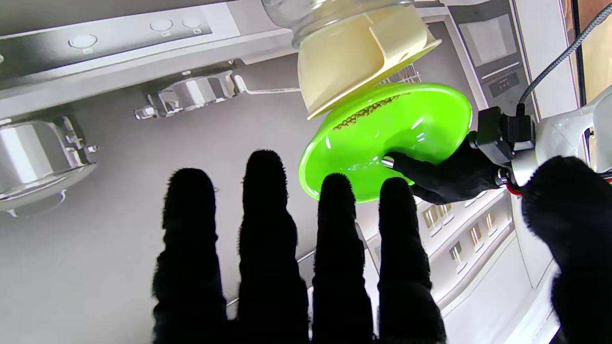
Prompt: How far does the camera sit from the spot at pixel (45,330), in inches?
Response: 13.9 inches

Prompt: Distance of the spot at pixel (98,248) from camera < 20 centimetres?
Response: No

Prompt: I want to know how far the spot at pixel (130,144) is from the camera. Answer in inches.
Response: 15.5 inches

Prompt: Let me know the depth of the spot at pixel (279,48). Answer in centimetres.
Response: 48.4 centimetres

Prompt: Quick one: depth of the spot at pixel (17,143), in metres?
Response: 0.342 metres

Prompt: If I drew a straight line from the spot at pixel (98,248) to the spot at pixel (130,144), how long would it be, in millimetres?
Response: 144 millimetres

